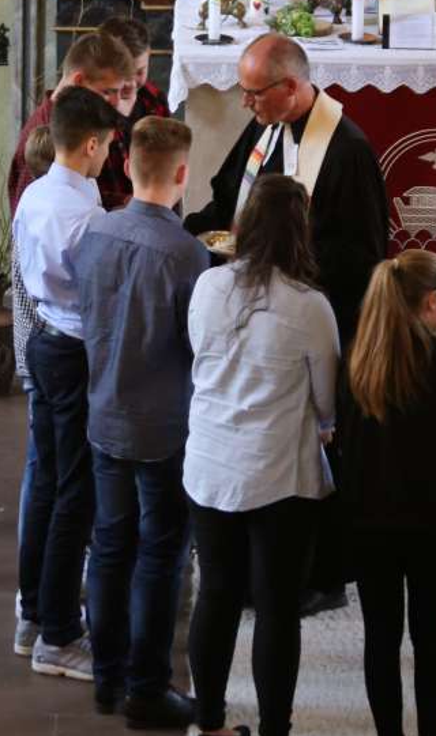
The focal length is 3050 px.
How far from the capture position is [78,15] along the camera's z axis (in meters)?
16.8

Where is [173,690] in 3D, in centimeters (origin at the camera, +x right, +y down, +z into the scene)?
(-12, 89, 845)

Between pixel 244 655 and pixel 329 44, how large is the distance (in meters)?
4.32

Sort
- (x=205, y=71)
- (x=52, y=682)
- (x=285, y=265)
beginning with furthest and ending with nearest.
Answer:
(x=205, y=71), (x=52, y=682), (x=285, y=265)

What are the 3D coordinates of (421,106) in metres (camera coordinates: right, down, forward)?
(0.84, -1.08, 12.59)

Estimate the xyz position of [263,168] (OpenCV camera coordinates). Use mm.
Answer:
(145, -638, 9698)

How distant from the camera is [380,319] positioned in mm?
7110

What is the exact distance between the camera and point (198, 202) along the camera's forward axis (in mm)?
12972

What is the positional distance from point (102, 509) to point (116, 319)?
24.4 inches

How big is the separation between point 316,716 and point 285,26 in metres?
5.33

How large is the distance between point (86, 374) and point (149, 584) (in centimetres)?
72

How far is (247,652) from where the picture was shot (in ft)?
30.2

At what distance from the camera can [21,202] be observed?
867cm

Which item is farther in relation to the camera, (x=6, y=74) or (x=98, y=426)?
(x=6, y=74)

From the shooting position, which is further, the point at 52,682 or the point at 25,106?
the point at 25,106

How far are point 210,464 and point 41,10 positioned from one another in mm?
10169

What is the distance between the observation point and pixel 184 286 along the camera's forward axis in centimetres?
777

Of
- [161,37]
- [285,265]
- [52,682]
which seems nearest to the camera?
[285,265]

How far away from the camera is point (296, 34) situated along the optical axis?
13145mm

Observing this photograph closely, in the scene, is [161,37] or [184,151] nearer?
[184,151]

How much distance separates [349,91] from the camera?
12.5 meters

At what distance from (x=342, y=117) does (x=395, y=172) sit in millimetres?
3499

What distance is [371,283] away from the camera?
7.20 metres
